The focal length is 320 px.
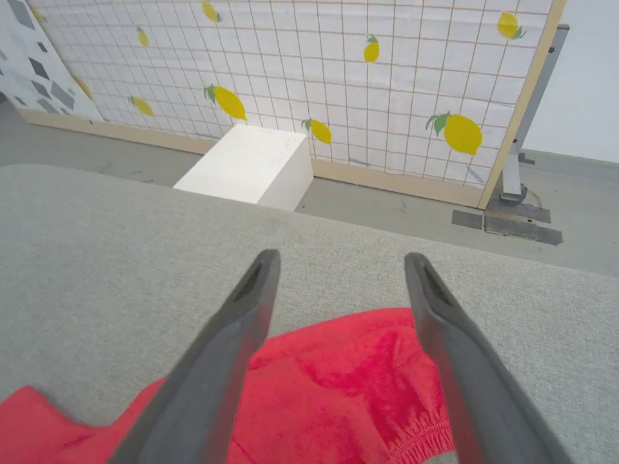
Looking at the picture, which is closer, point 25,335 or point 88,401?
point 88,401

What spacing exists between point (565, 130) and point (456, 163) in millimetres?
213

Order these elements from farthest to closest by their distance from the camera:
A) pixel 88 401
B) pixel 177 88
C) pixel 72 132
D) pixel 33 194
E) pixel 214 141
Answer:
pixel 72 132 → pixel 214 141 → pixel 177 88 → pixel 33 194 → pixel 88 401

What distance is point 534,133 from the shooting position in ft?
1.998

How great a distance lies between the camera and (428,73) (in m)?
0.542

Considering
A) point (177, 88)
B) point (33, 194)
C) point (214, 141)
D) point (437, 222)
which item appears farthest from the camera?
point (214, 141)

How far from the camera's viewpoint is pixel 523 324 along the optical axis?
0.222 m

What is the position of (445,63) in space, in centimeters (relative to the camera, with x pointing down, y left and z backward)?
(-28.6, -23.0, -52.0)

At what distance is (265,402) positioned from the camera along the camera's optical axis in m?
0.201

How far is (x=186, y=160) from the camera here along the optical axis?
3.168 ft

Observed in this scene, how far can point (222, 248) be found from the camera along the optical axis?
12.03 inches

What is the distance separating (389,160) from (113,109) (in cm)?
84.4

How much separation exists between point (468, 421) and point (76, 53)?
1155 mm

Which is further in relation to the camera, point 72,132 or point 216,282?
point 72,132

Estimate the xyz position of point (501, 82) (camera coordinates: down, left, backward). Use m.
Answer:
(-0.249, -0.318, -0.501)

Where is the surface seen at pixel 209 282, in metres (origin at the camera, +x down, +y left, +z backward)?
(0.044, 0.086, -0.280)

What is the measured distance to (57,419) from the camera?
21.2 centimetres

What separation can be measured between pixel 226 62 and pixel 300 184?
12.23 inches

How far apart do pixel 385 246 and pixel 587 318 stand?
160mm

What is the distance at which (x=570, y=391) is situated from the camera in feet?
0.623

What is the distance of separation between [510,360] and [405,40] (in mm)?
517

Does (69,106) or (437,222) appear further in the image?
(69,106)

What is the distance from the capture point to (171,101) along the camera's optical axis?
0.860m
